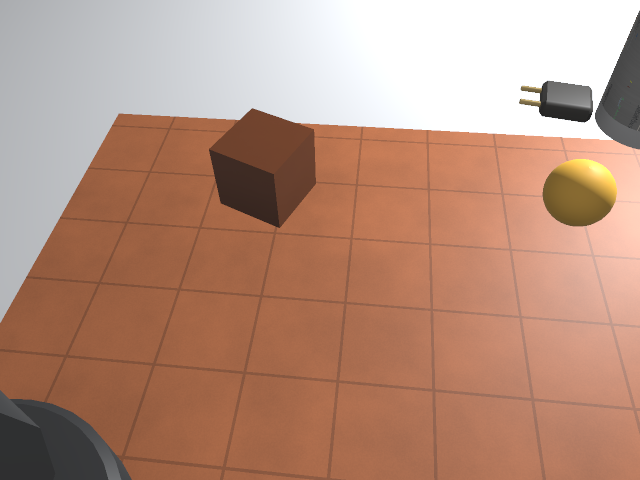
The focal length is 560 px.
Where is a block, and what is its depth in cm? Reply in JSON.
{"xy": [264, 166], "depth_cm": 33.5}
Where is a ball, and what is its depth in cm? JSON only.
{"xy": [579, 192], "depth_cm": 33.4}
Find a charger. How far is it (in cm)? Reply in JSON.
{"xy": [562, 101], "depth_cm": 43.2}
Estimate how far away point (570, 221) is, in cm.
34.6
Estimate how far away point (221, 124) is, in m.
0.44
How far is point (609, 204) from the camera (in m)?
0.34
